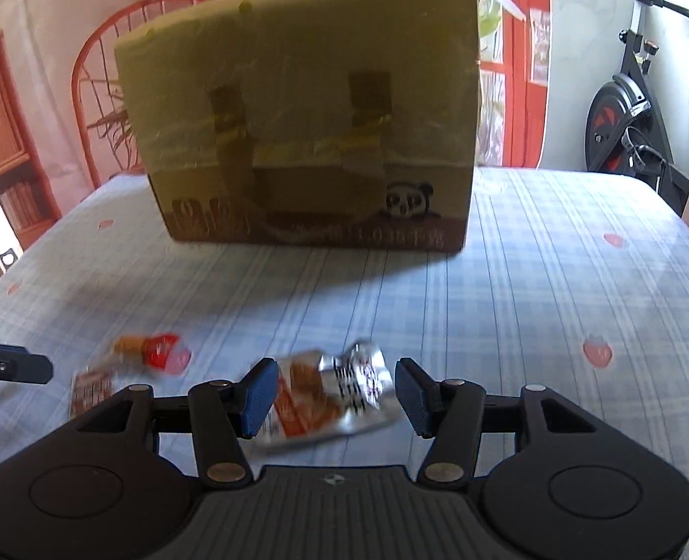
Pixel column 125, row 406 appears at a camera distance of 76 mm.
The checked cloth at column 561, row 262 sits 282 mm from the camera.
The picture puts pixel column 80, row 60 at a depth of 445 mm.
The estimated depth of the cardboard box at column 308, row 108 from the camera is 242 mm.
